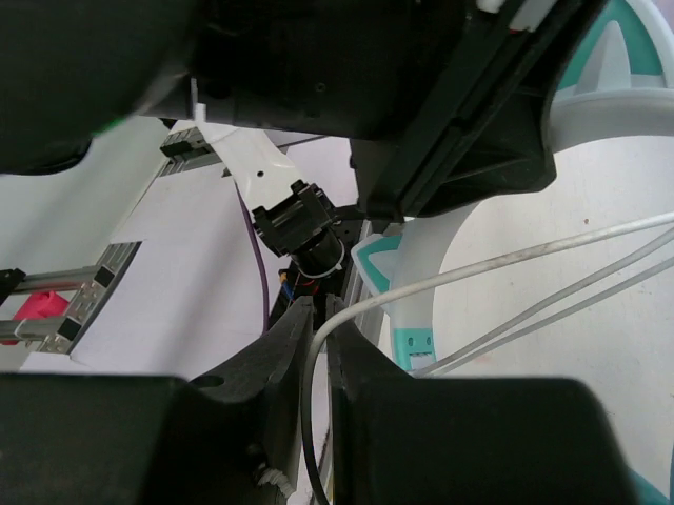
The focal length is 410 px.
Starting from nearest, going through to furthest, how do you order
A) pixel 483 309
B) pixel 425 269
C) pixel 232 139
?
pixel 425 269, pixel 232 139, pixel 483 309

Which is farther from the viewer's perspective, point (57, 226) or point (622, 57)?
point (57, 226)

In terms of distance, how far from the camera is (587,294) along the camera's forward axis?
14.95 inches

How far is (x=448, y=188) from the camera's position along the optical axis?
17.1cm

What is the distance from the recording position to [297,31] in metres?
0.099

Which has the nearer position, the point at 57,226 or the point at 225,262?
the point at 225,262

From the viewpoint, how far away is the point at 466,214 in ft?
0.674

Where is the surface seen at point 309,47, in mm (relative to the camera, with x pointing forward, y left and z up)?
(102, 7, 53)

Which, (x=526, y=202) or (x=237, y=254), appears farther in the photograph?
(x=237, y=254)

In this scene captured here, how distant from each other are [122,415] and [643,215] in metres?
0.493

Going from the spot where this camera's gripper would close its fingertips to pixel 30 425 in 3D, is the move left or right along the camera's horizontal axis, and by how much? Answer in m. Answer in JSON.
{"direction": "left", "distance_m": 0.016}

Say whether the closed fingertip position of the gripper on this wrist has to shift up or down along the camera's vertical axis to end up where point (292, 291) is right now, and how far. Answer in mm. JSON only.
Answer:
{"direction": "down", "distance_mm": 26}

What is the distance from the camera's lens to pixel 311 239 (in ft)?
1.565

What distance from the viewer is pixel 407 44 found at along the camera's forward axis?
0.107 m

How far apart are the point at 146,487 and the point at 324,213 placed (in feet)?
1.365

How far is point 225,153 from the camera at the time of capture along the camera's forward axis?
0.382m

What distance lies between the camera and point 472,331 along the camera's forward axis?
0.405 m

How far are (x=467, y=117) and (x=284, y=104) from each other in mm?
54

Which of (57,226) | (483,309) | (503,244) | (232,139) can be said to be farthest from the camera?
(57,226)

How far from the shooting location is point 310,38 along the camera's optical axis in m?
0.101

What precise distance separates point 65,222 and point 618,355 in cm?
235.5

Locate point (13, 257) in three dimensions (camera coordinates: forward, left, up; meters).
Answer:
(1.833, 1.458, 0.007)

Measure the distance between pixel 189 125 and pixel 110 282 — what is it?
17.54 inches

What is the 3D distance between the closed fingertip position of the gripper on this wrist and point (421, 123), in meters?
0.071

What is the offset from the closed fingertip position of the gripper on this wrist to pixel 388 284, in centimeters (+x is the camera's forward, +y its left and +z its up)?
(8.3, -3.5, 0.2)

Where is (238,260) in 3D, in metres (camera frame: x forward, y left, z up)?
(0.643, 0.154, -0.003)

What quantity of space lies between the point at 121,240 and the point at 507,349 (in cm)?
78.5
